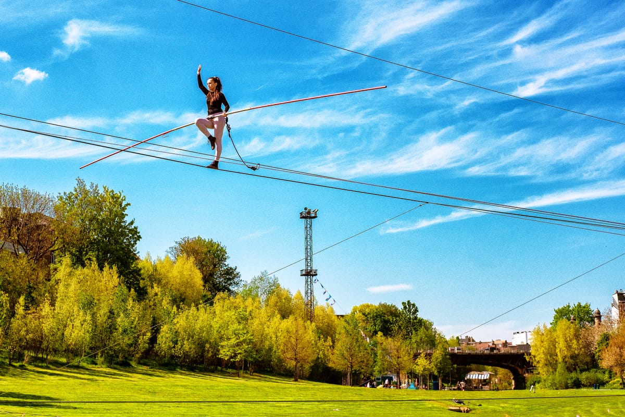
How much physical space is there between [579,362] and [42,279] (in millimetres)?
67594

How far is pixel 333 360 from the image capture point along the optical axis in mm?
69625

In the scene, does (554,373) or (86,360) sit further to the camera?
(554,373)

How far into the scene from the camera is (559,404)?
4075cm

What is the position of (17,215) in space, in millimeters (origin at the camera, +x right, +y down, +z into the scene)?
(-28764, 685, 56688)

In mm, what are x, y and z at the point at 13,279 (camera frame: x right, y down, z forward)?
(-25311, 6014, 49188)

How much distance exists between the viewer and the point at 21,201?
57.0m

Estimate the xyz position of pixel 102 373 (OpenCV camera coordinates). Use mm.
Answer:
(-15851, 12504, 43969)

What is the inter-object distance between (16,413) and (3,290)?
1075 inches

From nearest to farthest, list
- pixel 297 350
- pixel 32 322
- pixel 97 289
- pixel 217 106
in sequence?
pixel 217 106, pixel 32 322, pixel 97 289, pixel 297 350

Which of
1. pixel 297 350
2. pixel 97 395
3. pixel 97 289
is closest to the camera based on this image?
pixel 97 395

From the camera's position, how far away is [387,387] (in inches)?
2923

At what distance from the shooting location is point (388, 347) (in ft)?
248

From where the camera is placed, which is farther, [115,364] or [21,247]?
[21,247]

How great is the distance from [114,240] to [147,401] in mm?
32816

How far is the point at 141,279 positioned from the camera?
211 feet

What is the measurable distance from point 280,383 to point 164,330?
40.0 feet

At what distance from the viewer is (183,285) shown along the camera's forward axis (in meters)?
70.1

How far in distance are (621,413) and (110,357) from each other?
38.4m

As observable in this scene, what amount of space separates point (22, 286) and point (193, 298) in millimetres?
23368

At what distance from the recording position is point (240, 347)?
5797cm

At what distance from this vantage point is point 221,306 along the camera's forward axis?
2591 inches
